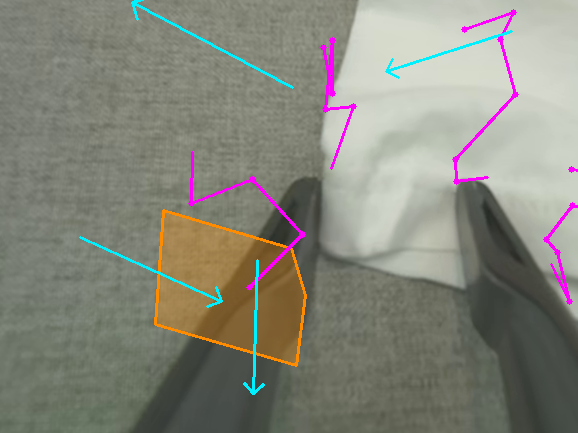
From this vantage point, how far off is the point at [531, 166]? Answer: around 9.8 centimetres
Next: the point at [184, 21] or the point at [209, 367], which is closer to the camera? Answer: the point at [209, 367]
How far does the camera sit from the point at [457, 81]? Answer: around 10.9 centimetres
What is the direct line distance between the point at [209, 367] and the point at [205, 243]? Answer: around 3.3 centimetres
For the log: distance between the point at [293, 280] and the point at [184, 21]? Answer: around 7.3 centimetres
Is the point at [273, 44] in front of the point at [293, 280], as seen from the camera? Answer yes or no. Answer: no
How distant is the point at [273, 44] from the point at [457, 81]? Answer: around 4.4 centimetres
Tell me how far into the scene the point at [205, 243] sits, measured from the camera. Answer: around 9.8 centimetres
